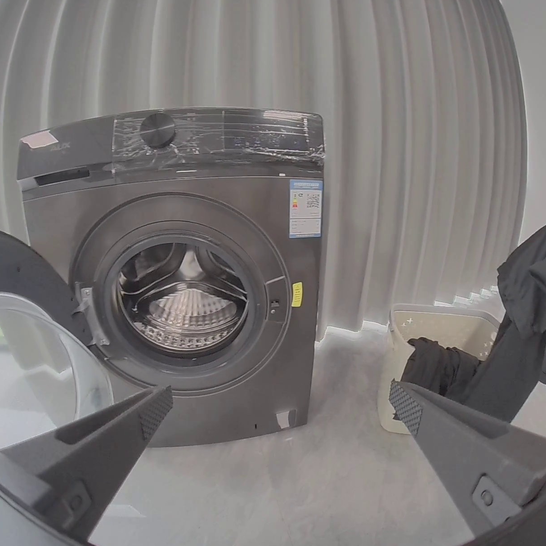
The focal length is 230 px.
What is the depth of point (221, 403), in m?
0.531
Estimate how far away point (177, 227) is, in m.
0.392
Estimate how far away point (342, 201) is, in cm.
97.4
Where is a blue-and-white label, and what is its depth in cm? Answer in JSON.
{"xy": [307, 191], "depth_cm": 42.1}
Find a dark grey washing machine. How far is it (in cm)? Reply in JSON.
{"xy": [178, 223], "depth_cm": 38.9}
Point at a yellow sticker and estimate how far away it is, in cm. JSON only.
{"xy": [298, 285], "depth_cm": 47.7}
